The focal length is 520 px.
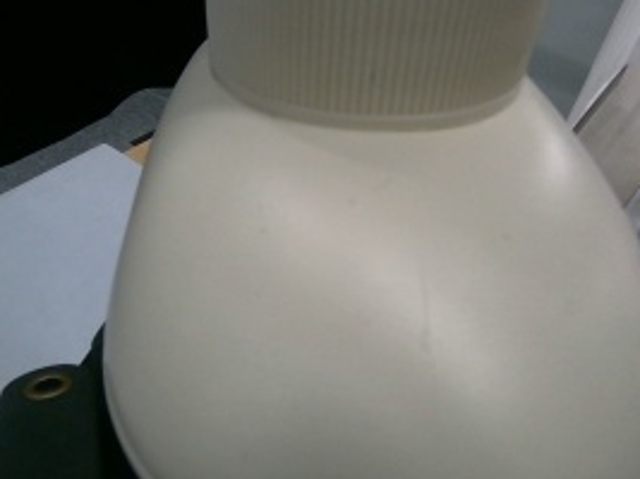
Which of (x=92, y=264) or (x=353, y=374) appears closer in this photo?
(x=353, y=374)

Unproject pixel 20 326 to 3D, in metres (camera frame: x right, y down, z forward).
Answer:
(-0.202, 0.059, 0.338)

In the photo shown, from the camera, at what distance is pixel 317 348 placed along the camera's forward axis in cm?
5.8

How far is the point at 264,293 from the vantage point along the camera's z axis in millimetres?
60

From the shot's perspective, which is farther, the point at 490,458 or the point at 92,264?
the point at 92,264

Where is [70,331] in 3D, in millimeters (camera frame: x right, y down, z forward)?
(-168, 62, 339)

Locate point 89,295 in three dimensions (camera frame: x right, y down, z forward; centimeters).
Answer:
(-16.4, 4.0, 36.1)

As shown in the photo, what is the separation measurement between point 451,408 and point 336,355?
0.53 inches

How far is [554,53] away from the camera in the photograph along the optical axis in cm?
140.5

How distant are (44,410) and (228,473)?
1.29 inches

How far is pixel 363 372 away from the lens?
5.7 cm

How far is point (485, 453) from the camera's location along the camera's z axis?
5.5cm

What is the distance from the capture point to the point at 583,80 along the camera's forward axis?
4.619 ft

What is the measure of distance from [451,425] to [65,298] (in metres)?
0.36

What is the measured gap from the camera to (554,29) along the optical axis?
1.37 meters

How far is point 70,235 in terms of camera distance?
40.1cm

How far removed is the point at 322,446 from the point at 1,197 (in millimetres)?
460

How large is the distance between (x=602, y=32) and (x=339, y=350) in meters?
1.55

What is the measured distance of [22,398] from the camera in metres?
0.07

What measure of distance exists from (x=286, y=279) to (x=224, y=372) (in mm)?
13

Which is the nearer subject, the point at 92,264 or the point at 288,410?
the point at 288,410
